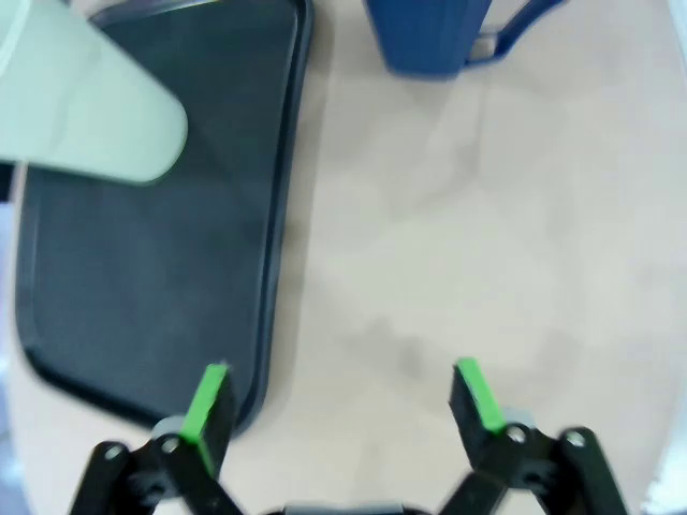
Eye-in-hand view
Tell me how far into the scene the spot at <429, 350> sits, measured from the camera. Roughly 224mm from the viewpoint.
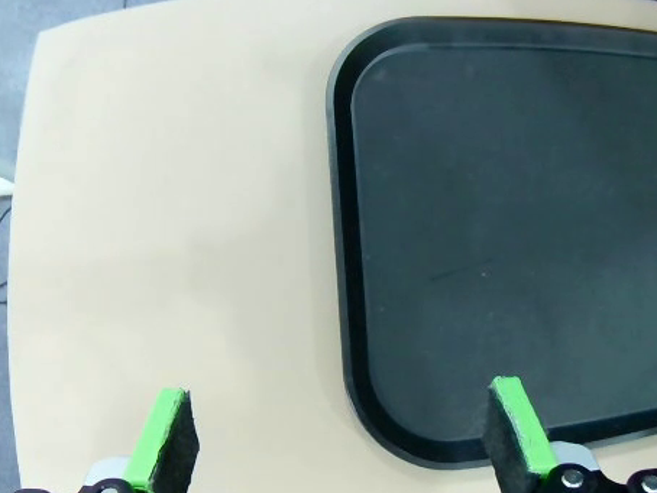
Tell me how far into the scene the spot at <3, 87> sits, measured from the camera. Roughly 1319mm from the viewpoint.
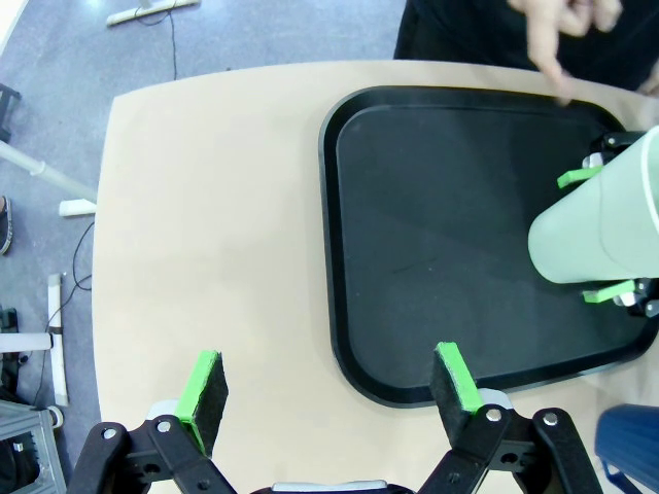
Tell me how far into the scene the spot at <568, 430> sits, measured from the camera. Roughly 81mm from the viewpoint.
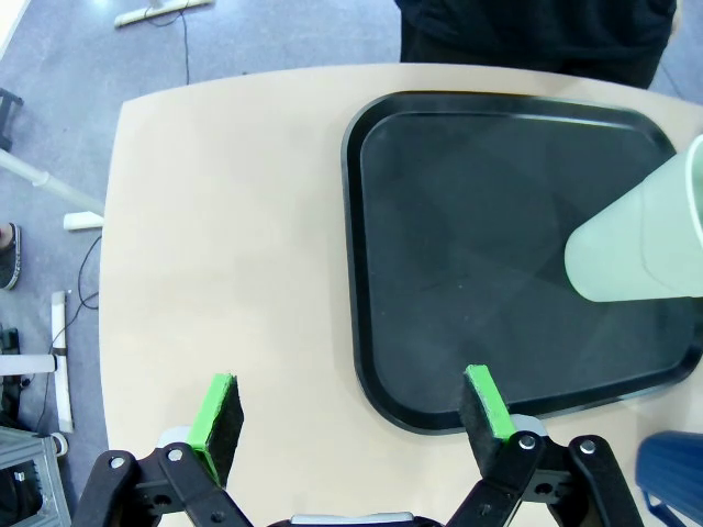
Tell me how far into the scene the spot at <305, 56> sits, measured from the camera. Roughly 1314mm from the viewpoint.
